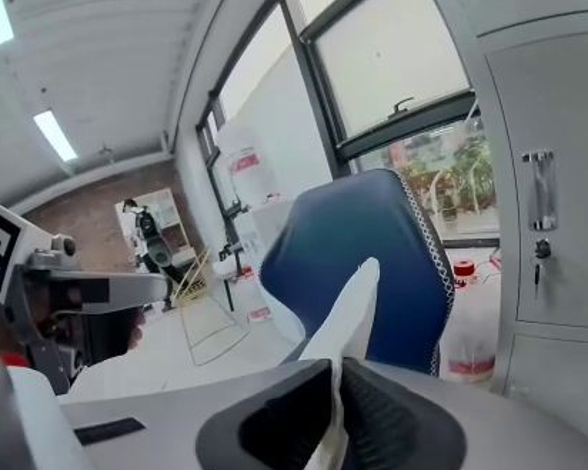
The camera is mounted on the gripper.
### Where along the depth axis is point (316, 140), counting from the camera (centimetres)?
155.0 centimetres

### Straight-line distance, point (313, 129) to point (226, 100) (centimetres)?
178.6 centimetres

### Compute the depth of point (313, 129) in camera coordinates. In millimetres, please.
1536 millimetres

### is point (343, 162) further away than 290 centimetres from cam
no

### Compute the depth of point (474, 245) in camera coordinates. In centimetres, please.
85.6 centimetres

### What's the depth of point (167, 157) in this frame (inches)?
159.7 inches

